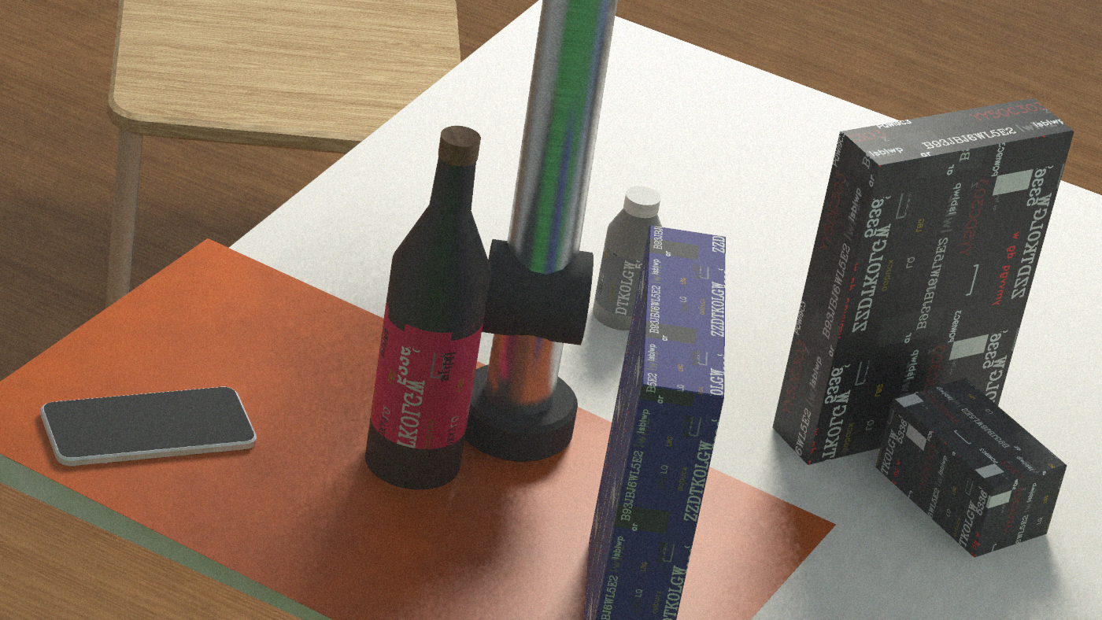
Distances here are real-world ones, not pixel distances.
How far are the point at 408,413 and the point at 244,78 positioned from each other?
1520mm

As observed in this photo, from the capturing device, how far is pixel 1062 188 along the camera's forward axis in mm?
2941

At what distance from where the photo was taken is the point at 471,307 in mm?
2312

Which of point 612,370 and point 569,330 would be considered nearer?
point 569,330

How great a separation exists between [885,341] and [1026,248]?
0.141m

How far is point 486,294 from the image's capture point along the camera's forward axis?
2.330 meters

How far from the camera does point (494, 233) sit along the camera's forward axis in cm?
272.6

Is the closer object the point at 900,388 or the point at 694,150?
the point at 900,388

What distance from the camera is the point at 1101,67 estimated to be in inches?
203.66

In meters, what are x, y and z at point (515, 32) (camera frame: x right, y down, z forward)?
(-0.035, -0.276, 3.042)

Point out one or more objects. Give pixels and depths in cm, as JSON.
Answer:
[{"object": "phone", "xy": [147, 426], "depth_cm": 240.1}, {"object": "bottle", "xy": [431, 330], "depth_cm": 231.3}]

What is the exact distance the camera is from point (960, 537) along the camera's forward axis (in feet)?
7.992

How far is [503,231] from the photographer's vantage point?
2.730 metres

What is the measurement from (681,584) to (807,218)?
0.761 meters

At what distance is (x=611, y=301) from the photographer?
261.4 centimetres

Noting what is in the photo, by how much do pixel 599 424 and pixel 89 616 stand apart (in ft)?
4.233

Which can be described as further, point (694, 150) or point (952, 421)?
point (694, 150)

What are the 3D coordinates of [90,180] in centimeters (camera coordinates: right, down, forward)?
(-66.6, -18.7, 441.9)
